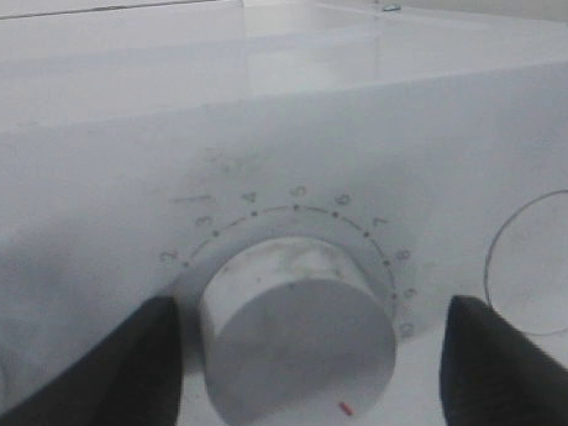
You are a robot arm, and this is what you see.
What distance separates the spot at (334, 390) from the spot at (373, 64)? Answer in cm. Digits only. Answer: 7.2
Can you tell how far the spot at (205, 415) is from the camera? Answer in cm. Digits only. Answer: 13.7
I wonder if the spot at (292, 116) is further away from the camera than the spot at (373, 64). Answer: no
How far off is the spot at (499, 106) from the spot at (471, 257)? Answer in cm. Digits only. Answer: 3.3
